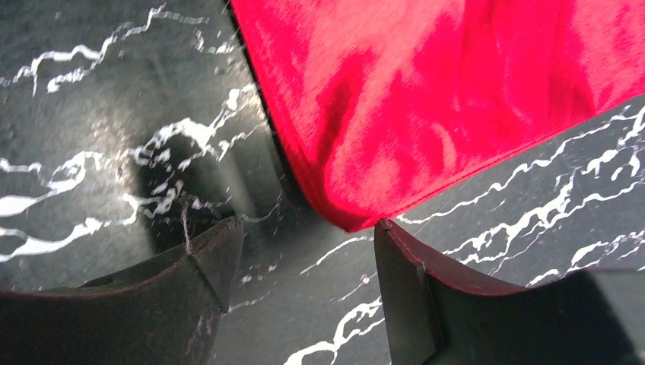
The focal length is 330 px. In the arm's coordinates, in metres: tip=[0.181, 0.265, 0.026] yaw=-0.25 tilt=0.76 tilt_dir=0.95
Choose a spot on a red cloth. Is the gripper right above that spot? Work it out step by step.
Red cloth: pixel (417, 87)
Spot straight below the gripper: (297, 216)
Gap right in the picture ≈ 0.058 m
Gap up in the picture ≈ 0.062 m
Picture right, in the arm's axes = (cos(yaw), sin(yaw)) = (cos(-0.25), sin(-0.25)) = (0.969, -0.247)
Picture up, in the arm's axes = (-sin(yaw), cos(yaw)) = (0.247, 0.969)
Move = gap right × picture right + gap up × picture up = 0.058 × (0.969, -0.247) + 0.062 × (0.247, 0.969) = (0.072, 0.046) m
Target = tip + move = (0.181, 0.265) + (0.072, 0.046) = (0.253, 0.311) m
Length of the move = √(0.072² + 0.046²) = 0.085 m
Lined up (within 0.02 m)? 0.085 ≥ 0.02, so no
